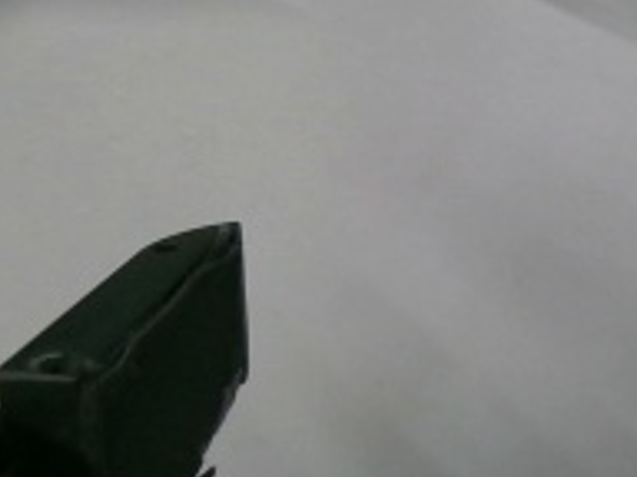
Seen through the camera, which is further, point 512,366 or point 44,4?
point 44,4

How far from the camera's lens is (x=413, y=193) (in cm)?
17.3

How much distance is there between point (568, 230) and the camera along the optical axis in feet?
0.507

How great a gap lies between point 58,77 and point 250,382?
0.444 feet

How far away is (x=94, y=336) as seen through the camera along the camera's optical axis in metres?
0.071

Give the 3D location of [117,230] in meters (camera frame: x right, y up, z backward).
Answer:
(-0.049, 0.002, -0.193)

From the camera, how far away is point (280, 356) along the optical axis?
0.515ft

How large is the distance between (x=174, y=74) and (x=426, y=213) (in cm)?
10.0

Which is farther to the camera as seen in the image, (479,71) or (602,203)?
(479,71)

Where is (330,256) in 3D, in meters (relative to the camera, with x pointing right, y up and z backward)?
(0.003, -0.004, -0.169)

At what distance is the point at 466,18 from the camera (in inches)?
8.20

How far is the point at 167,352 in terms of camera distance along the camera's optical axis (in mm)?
76

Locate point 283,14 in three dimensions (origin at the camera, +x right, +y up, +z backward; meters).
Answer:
(-0.010, 0.071, -0.232)

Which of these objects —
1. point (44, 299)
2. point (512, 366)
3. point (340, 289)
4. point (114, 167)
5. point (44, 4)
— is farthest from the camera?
point (44, 4)

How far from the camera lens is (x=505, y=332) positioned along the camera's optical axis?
0.473 feet

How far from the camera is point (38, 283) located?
189 mm

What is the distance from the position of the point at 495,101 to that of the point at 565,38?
0.031 meters

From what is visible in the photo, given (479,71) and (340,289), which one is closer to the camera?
(340,289)

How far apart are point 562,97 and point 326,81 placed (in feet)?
0.220

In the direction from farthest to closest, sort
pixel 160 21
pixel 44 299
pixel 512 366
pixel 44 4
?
pixel 44 4 > pixel 160 21 > pixel 44 299 > pixel 512 366

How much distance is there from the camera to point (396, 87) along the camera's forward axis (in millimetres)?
198

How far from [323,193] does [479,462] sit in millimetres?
78

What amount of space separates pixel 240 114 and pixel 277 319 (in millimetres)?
71
